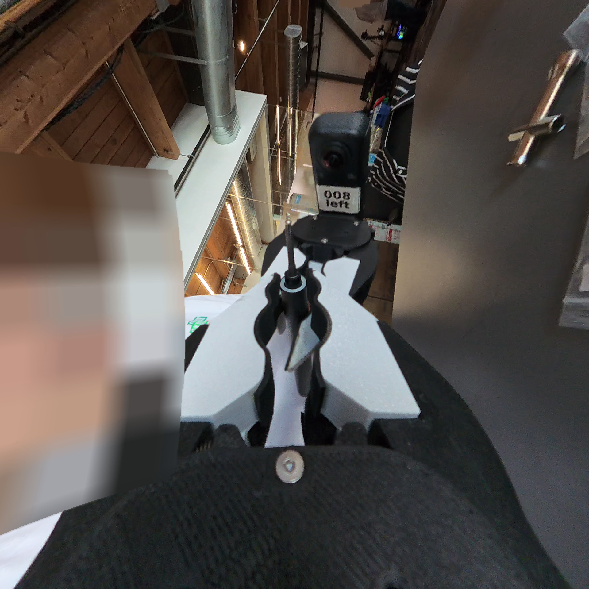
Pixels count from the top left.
Can you tell me which is farther away, the surface at (197,141) or the screwdriver near (293,299)?
Answer:
surface at (197,141)
Can you tell me which is farther away, the surface at (465,72) or the surface at (514,194)?
Answer:
surface at (465,72)
Can you tell me which is farther away, the silver clip near (302,344) or the surface at (217,297)?
Answer:
surface at (217,297)
Can you tell me which is farther away, the chrome cross-shaped wrench near (538,117) or the surface at (336,235)?
Answer:
surface at (336,235)
Can you tell me which is farther away, the surface at (386,194) or the surface at (310,199)?
Answer:
surface at (310,199)
Measure the straight-line distance from the screwdriver near (293,299) to the chrome cross-shaped wrench near (538,117). (in centimeters) A rough figure will do.
Answer:
15
